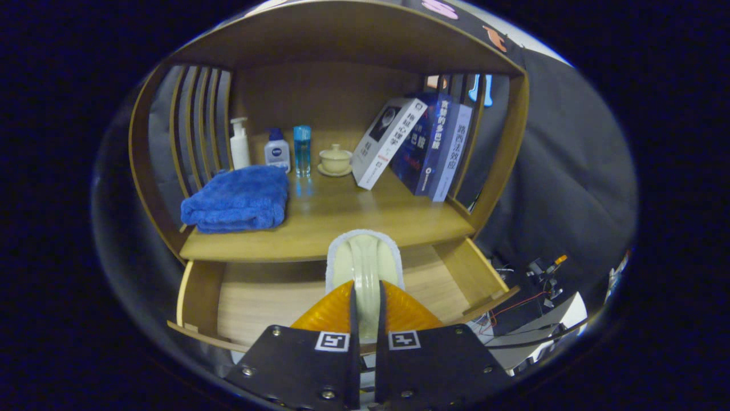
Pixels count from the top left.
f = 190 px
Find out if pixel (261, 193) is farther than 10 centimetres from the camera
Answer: yes
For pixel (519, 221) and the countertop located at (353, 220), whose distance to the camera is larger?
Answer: The more distant is pixel (519, 221).
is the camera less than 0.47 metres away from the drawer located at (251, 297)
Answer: yes
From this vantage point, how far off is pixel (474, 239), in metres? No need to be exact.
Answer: Roughly 0.33 metres.
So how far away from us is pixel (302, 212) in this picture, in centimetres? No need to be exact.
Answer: It's about 31 centimetres away.
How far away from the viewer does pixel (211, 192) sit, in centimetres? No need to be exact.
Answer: I'd say 23 centimetres.
